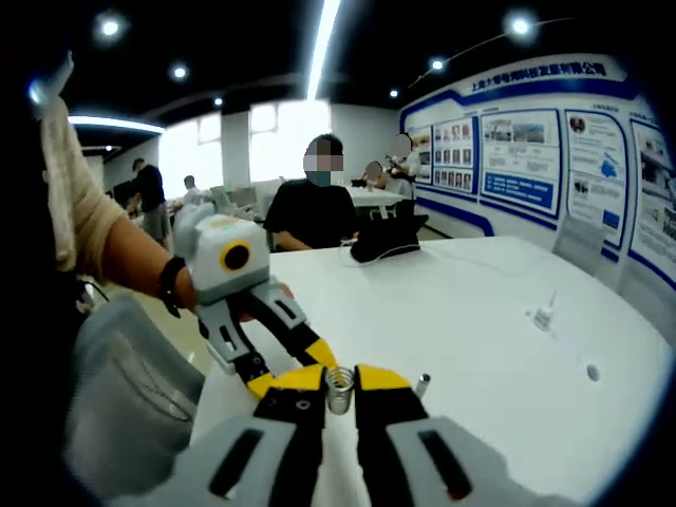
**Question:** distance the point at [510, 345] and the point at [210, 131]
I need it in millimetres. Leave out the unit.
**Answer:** 5263

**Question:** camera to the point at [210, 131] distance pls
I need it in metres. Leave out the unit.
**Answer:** 3.490

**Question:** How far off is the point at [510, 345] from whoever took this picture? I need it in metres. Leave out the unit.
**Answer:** 0.267

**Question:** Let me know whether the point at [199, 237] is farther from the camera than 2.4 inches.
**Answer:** Yep

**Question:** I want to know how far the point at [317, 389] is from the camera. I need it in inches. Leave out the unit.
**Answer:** 3.0

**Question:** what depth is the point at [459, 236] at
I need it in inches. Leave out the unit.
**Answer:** 112.6

